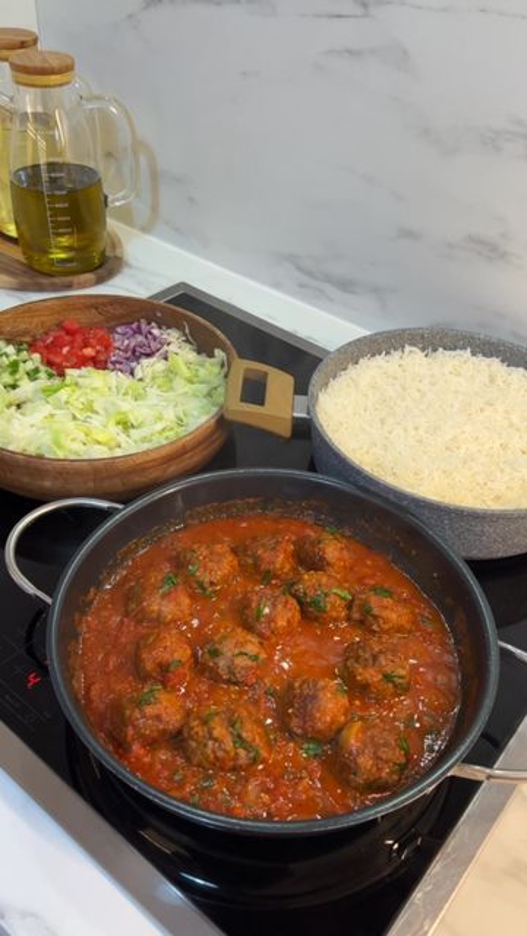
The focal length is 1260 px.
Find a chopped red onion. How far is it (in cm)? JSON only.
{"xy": [136, 344], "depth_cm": 116.1}
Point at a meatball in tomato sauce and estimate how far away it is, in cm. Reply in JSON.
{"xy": [224, 739], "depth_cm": 82.2}
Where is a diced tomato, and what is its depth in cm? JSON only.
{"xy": [73, 347], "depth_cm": 114.7}
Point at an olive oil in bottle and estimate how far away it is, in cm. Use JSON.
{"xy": [59, 217], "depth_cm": 123.9}
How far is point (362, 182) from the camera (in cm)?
115.3
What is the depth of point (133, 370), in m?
1.15
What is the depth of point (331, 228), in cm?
120.2
